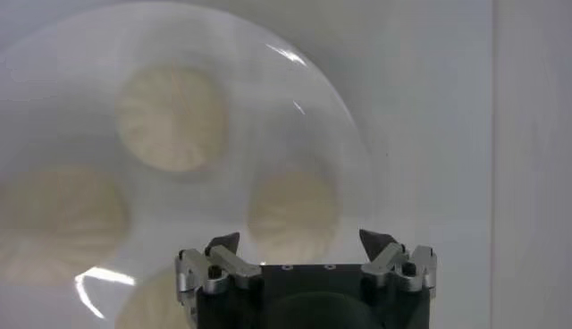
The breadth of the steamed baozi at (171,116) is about 8.4cm.
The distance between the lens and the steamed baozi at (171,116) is 23.4cm.
